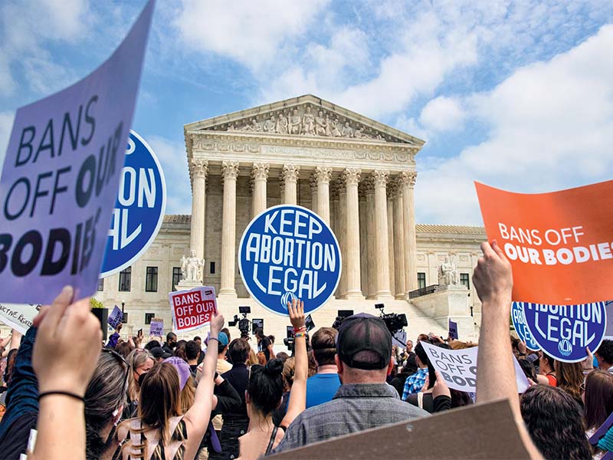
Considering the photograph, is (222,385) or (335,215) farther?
(335,215)

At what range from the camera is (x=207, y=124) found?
41875mm

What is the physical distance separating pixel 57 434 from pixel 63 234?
0.63 m

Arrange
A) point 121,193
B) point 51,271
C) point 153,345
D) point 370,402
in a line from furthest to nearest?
point 153,345 > point 121,193 > point 370,402 > point 51,271

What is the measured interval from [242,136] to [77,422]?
41876 millimetres

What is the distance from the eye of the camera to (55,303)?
4.66 feet

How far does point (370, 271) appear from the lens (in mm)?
45844

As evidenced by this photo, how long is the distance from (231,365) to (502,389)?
5973 millimetres

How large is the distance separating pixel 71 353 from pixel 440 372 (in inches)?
160

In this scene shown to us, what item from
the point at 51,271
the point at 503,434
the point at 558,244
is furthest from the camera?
the point at 558,244

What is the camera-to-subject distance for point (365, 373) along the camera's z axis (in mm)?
2621

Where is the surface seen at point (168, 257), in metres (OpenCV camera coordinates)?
(-11.90, 2.34, 47.59)

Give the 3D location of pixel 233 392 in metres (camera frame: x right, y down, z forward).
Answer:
(-0.77, 1.71, 5.85)

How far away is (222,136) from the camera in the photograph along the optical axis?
42.0m

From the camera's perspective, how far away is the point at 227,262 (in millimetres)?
40500

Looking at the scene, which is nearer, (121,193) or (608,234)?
(608,234)

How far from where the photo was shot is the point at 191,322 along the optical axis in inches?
341

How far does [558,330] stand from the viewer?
5.83 metres

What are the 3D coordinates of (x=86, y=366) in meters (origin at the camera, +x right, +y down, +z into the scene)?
(-0.55, 0.34, 1.39)

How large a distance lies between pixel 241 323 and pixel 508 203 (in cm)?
1312

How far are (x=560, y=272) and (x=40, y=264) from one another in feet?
9.37

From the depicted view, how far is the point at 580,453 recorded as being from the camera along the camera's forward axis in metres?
2.62

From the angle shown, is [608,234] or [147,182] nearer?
[608,234]
